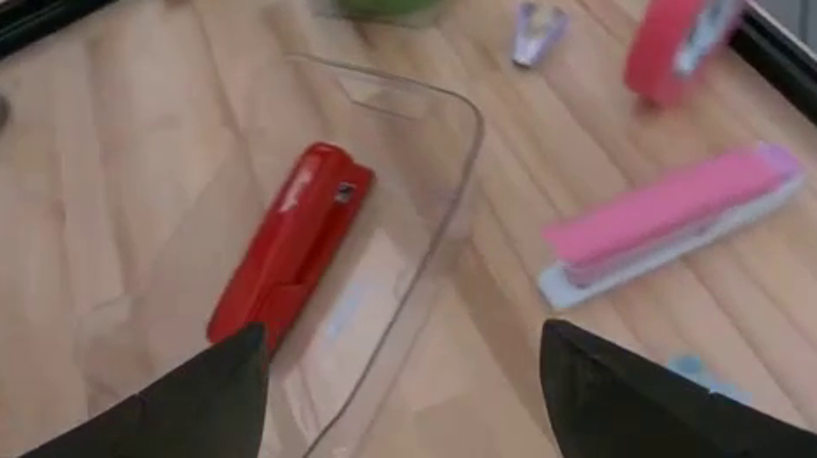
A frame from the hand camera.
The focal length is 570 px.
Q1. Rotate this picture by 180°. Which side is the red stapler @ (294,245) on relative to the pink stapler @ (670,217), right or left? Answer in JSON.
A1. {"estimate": "right"}

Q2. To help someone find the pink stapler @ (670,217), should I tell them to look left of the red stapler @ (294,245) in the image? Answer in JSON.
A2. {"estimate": "no"}

